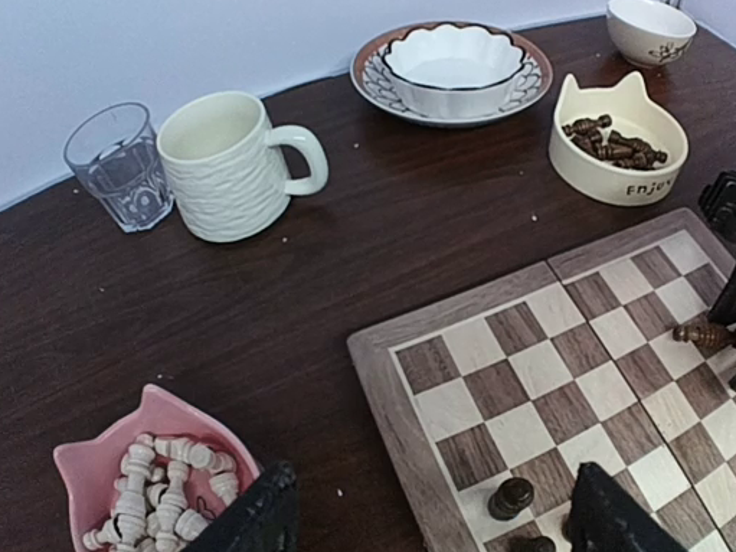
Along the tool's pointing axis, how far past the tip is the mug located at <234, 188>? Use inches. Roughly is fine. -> 10 in
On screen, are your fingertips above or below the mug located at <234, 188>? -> below
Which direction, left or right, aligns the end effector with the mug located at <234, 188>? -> left
